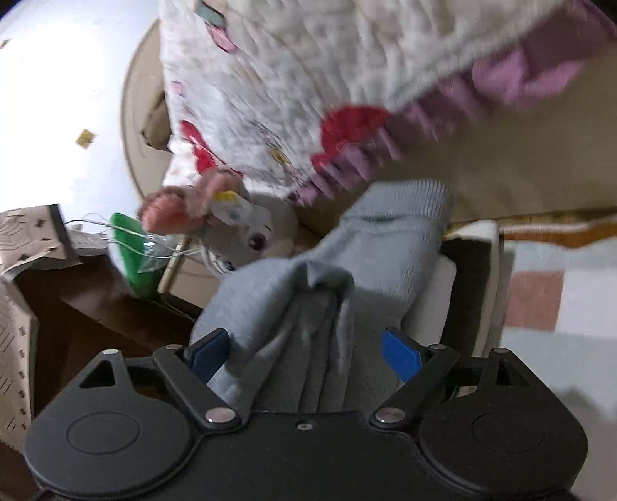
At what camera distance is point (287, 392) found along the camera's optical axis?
5.59 inches

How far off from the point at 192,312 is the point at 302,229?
0.415 m

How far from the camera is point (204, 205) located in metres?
0.411

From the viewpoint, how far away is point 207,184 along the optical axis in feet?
1.328

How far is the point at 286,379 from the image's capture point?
0.143 m

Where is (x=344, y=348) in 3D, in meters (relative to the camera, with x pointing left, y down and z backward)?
(-0.024, 0.049, -0.161)

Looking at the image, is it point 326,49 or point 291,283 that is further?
point 326,49

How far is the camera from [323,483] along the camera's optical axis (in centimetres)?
3.9

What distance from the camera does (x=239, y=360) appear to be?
133 mm

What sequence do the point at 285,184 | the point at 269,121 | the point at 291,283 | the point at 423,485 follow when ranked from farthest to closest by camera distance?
the point at 285,184 > the point at 269,121 > the point at 291,283 > the point at 423,485

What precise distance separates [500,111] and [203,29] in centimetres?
34.1

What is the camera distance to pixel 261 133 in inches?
16.61

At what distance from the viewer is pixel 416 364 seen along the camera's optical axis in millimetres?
94

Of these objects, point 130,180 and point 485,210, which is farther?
point 130,180

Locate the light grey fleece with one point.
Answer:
[347,270]

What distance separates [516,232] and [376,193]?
20.2 cm

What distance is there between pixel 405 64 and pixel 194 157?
64.3cm

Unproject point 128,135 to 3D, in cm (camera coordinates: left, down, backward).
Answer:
(71.2, -52.7, -91.7)
